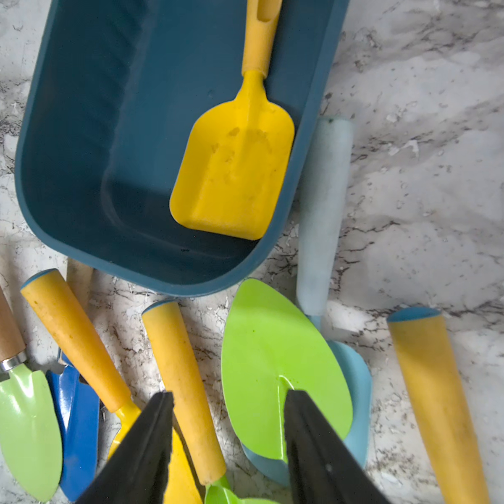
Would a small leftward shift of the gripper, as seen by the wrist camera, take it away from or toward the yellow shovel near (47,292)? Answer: Toward.
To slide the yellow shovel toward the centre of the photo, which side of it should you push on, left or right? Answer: Left.
